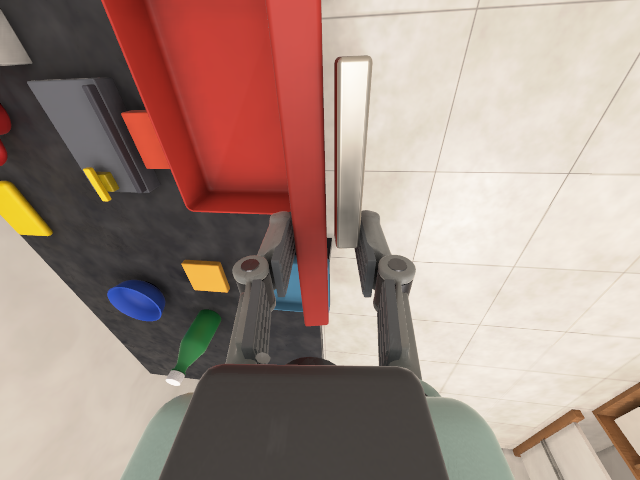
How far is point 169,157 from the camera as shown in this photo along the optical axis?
0.946 feet

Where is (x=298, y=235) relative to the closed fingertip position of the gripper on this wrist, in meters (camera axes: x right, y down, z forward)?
(-0.014, -0.004, -0.005)

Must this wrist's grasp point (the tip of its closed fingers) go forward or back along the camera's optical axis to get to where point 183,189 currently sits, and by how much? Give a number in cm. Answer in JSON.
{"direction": "forward", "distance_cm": 17.9}

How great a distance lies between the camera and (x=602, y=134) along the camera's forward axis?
2.866 feet

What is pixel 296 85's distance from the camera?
3.58 inches

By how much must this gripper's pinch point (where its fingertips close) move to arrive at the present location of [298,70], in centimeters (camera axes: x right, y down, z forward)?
(-1.0, -6.3, -4.8)

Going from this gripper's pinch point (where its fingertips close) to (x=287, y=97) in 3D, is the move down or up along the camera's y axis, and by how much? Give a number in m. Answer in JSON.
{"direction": "up", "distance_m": 0.056}

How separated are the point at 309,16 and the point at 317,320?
0.535 ft

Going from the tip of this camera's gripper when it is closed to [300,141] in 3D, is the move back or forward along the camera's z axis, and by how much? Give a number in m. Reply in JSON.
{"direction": "back", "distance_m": 0.033}

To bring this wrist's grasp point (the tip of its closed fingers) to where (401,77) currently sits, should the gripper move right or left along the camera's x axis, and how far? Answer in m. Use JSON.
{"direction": "right", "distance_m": 0.279}

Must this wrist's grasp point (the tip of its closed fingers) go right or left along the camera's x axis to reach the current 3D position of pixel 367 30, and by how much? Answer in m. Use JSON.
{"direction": "right", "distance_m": 0.150}

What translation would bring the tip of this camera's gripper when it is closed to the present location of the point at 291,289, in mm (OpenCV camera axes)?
(-59, 96, 347)

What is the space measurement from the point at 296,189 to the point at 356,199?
0.03 m

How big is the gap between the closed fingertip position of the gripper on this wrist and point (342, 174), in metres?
0.04

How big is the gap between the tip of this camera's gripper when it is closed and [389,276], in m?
0.05

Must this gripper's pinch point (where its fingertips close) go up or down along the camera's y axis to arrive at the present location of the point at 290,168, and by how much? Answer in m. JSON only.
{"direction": "up", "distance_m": 0.034}

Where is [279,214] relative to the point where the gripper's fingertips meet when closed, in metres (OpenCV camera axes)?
(-0.025, -0.016, 0.000)

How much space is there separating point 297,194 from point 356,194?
0.03 meters

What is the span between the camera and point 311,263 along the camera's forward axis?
0.473 ft

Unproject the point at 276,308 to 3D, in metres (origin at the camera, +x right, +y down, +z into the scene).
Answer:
(-0.088, 0.138, 0.494)
